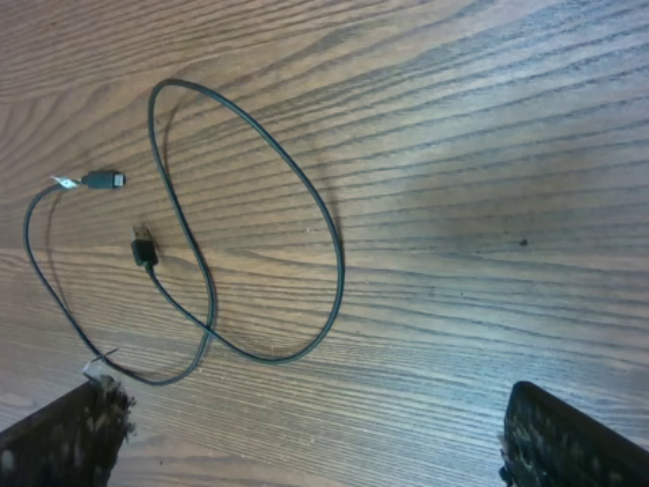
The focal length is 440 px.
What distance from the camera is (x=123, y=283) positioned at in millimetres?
346

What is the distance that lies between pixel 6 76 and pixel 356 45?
0.305 meters

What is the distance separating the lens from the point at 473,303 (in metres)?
0.230

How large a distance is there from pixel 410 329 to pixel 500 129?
116 mm

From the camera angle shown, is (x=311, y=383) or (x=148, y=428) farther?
(x=148, y=428)

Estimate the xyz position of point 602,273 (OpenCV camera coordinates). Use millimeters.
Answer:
(128, 14, 201)

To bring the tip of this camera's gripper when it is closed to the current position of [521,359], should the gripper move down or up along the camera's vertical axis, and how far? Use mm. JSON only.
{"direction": "down", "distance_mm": 25}

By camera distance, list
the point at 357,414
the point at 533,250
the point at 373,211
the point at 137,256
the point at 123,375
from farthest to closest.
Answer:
the point at 123,375 > the point at 137,256 > the point at 357,414 > the point at 373,211 > the point at 533,250

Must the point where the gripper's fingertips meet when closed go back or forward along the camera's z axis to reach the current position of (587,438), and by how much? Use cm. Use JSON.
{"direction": "back", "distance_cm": 2.6}

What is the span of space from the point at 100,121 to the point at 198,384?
20.9cm

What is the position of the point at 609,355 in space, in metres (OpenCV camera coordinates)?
(0.136, 0.053, 0.208)

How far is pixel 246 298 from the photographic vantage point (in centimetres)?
29.5

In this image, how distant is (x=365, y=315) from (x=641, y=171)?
0.152m

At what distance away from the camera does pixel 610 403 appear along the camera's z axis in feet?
0.698

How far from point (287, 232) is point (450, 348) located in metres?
0.116

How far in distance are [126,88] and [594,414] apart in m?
0.341

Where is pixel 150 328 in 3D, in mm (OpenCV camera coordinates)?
(-137, 67, 344)

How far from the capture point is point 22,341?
0.432 meters

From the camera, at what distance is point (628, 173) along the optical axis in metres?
0.189

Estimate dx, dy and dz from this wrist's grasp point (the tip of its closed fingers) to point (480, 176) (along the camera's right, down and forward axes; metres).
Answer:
(0.077, -0.067, 0.120)

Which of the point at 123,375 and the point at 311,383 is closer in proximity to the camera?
the point at 311,383

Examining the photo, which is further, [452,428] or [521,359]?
[452,428]

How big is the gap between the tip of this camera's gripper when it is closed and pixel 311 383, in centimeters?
20.2

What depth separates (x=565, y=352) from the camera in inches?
8.51

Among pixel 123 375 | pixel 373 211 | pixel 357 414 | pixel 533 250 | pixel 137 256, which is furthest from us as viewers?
pixel 123 375

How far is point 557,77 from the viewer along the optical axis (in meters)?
0.192

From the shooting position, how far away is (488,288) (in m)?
0.225
